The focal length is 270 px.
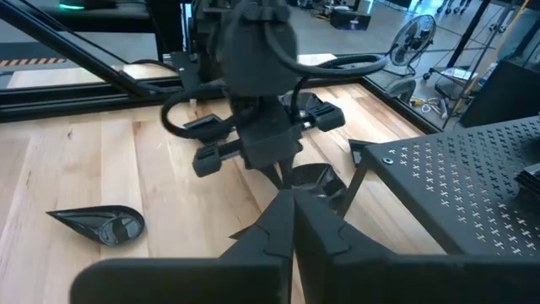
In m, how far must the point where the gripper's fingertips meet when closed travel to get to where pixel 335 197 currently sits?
0.266

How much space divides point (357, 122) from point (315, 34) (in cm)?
338.8

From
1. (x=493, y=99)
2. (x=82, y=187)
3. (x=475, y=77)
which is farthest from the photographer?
(x=475, y=77)

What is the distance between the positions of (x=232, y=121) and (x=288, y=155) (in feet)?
0.226

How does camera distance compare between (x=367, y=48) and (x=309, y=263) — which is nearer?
(x=309, y=263)

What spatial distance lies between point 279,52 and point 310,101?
0.342 m

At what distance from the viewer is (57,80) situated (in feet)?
1.702

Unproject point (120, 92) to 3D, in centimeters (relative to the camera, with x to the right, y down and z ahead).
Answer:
(-26.7, -11.0, 49.4)

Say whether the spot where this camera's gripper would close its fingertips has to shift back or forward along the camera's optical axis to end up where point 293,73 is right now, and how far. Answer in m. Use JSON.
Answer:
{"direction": "forward", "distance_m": 0.115}

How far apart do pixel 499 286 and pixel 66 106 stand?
0.554 meters

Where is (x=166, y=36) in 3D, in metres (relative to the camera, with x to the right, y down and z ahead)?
(-0.284, -0.327, 0.765)

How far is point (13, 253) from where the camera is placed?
0.276 meters

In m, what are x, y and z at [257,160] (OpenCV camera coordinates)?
(-0.010, 0.007, 0.274)

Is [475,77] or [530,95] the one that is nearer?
[530,95]

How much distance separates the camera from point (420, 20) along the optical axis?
277.2 cm

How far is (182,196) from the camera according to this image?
356 millimetres

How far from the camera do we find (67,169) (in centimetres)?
36.7

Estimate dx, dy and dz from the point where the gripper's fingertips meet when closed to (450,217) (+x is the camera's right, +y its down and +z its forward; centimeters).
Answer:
(12.5, 2.9, 9.2)

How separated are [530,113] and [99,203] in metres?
2.451

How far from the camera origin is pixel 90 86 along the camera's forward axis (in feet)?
1.592

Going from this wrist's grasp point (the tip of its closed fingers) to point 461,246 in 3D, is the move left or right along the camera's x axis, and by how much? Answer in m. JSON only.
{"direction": "right", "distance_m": 0.121}

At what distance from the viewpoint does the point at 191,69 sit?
1.869 ft

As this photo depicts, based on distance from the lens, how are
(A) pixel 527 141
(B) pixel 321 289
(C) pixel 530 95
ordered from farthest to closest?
(C) pixel 530 95 > (A) pixel 527 141 > (B) pixel 321 289

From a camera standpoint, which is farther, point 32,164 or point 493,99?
point 493,99

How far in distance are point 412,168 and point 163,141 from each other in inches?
13.87

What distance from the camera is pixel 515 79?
1810mm

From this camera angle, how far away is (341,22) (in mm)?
3943
